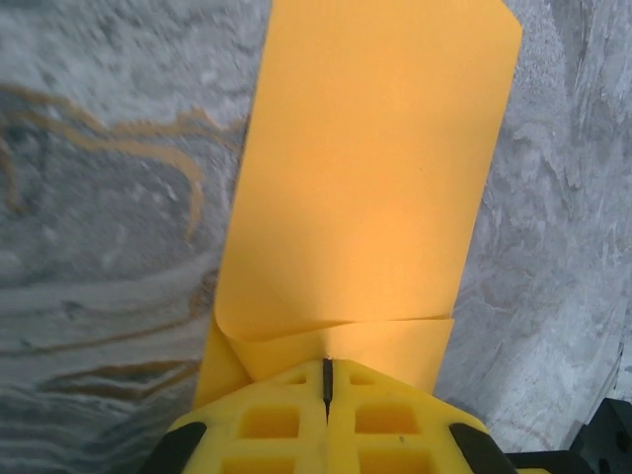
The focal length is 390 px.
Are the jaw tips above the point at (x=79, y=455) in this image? Yes.
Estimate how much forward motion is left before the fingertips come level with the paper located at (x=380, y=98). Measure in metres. Roughly 0.029 metres.
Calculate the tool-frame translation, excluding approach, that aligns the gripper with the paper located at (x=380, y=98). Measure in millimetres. Right: 13 millimetres and up: 62 millimetres.
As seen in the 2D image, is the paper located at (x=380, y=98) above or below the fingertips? Above.
